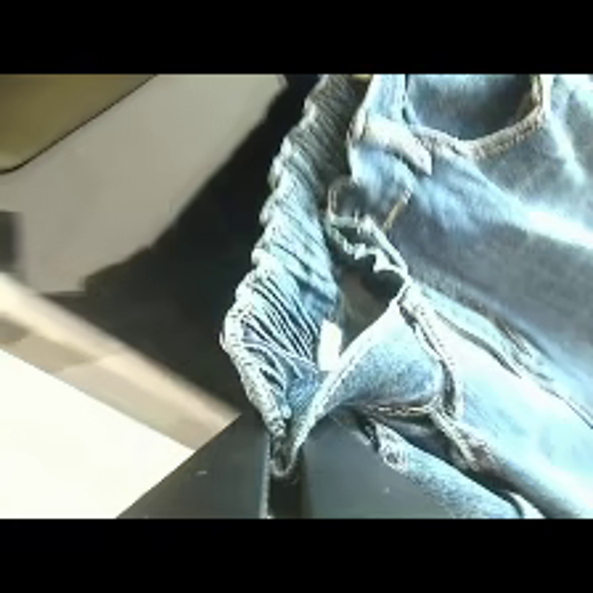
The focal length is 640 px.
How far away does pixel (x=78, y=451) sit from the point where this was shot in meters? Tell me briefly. Pixel (x=78, y=451) lies at roughly 0.312 meters from the camera.
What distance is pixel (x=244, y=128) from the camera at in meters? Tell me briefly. Seen from the camera, pixel (x=244, y=128) lies at a depth of 0.329 meters.
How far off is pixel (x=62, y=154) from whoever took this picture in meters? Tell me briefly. The z-distance from the camera to pixel (x=62, y=154) is 0.301 meters.
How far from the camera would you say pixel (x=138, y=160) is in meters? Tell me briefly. The range from the camera to pixel (x=138, y=160) is 0.313 meters.
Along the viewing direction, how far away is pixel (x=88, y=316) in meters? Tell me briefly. Seen from the camera, pixel (x=88, y=316) lies at a depth of 0.310 meters.
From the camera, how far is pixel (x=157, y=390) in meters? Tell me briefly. The camera sees pixel (x=157, y=390) at a depth of 0.323 meters.
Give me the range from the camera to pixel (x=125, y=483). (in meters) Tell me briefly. Pixel (x=125, y=483) is at a depth of 0.322 meters.
